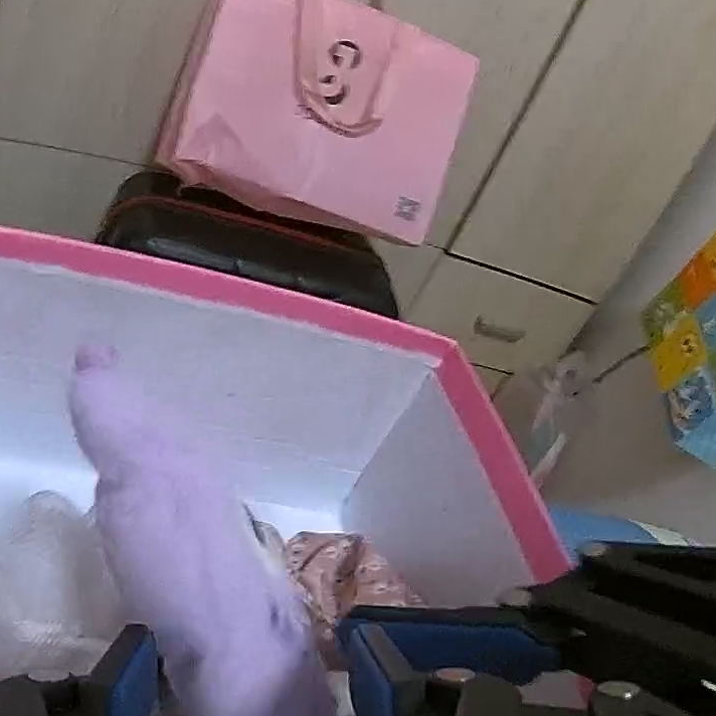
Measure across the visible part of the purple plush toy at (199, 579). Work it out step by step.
True span ≈ 3.0 cm
Endpoints: (129, 611), (266, 550)
Apparent span = √((266 - 129)² + (611 - 550)²) = 150 px
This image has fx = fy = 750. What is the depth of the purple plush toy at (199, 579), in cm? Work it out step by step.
Distance from the camera = focal length · true span / apparent span = 750 · 3.0 / 150 = 15.0 cm
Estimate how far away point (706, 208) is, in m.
0.99
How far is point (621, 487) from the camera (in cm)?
110.5
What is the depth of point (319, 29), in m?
0.74
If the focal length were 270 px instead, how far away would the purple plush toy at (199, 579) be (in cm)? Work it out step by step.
Distance from the camera = focal length · true span / apparent span = 270 · 3.0 / 150 = 5.4 cm
